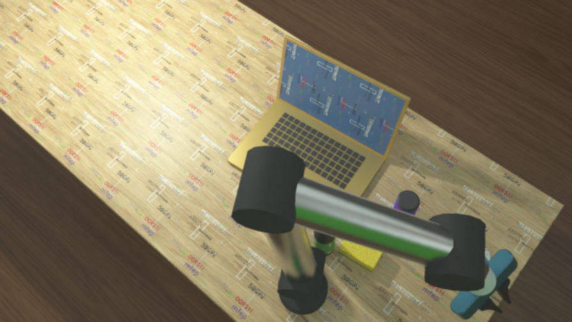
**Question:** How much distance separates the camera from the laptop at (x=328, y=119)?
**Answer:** Roughly 1.41 meters from the viewpoint.

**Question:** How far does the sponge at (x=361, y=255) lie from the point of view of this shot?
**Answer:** Approximately 1.24 meters.

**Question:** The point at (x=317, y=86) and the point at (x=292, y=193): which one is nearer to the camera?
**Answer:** It's the point at (x=292, y=193).

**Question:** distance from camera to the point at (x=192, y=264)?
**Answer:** It's roughly 1.28 meters from the lens.

